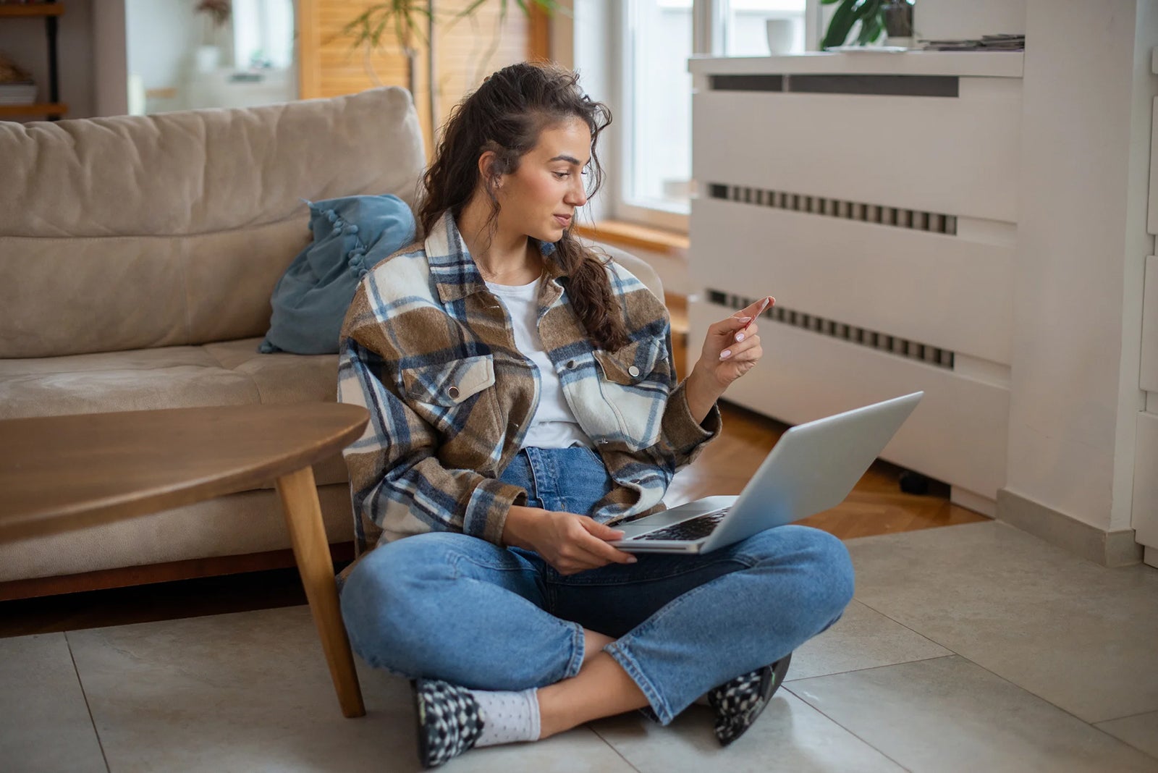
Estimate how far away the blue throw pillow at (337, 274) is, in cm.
233.8
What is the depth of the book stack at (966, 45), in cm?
259.8
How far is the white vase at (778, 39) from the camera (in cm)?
340.8
